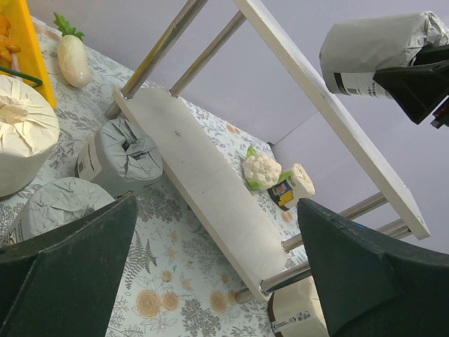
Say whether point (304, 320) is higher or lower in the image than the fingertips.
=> Point (304, 320) is lower in the image.
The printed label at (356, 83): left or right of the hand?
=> Compared with the jaws, the printed label at (356, 83) is off to the right.
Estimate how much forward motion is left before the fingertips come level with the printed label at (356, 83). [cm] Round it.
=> The approach depth from the fingertips to the printed label at (356, 83) is about 24cm.
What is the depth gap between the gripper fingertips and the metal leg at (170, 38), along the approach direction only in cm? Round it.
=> Depth-wise, along the approach, the metal leg at (170, 38) lies in front of the fingers by 39cm.
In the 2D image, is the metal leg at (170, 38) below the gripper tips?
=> No.
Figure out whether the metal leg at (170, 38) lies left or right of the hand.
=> To reach the metal leg at (170, 38), the hand has to go left.
